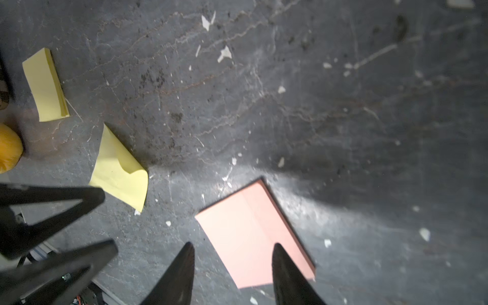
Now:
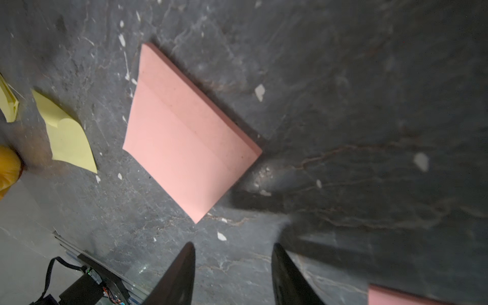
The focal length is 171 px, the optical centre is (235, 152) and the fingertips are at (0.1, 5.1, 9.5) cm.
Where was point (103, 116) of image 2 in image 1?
[180, 183]
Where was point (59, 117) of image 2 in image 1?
[132, 165]
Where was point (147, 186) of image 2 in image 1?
[196, 242]
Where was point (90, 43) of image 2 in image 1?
[200, 143]
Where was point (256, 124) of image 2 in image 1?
[319, 260]
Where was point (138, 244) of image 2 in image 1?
[152, 274]
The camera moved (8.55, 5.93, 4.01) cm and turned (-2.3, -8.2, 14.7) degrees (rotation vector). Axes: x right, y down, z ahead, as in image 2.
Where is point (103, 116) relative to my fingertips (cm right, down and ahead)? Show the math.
Same point in image 1: (180, 183)
Lens distortion: small
Corrected for the turn = (180, 183) rotated by (2.3, 8.2, -14.7) degrees = (214, 185)
Disparity in x = 214 − 103 = 111 px
Pixels from centre = 214 − 235 = -21 px
Depth = (focal length × move right − pixels from centre × move ahead) ÷ disparity = (171 × 8.55 − (-21) × 4.01) ÷ 111 = (1462.05 − (-84.21)) ÷ 111 = 1546.26 ÷ 111 = 13.9 cm
Right of the camera ≈ -10.6 cm
Down from the camera ≈ -2.7 cm
From the fingertips = (right, down, depth) − fingertips = (-10.6, -2.7, 13.9) − (0.1, 5.1, 9.5) = (-10.7, -7.8, 4.4) cm
Between the fingers? no
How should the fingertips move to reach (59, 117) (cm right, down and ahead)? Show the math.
Same point in image 1: (132, 165)
Lens distortion: small
Corrected for the turn = (132, 165) rotated by (2.3, 8.2, -14.7) degrees = (168, 178)
Disparity in x = 168 − 59 = 109 px
Pixels from centre = 168 − 235 = -67 px
Depth = (focal length × move right − pixels from centre × move ahead) ÷ disparity = (171 × 8.55 − (-67) × 4.01) ÷ 109 = (1462.05 − (-268.67)) ÷ 109 = 1730.72 ÷ 109 = 15.9 cm
Right of the camera ≈ -16.4 cm
Down from the camera ≈ -3.1 cm
From the fingertips = (right, down, depth) − fingertips = (-16.4, -3.1, 15.9) − (0.1, 5.1, 9.5) = (-16.5, -8.2, 6.4) cm
Between the fingers? no
